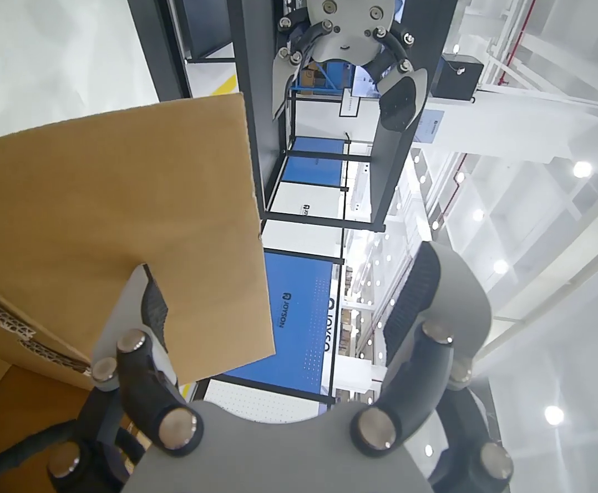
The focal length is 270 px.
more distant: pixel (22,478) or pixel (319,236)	pixel (319,236)
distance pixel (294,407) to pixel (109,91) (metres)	2.4
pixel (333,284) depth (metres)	2.9
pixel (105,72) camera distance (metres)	0.3
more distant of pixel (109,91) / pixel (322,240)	pixel (322,240)
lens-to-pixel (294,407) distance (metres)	2.1
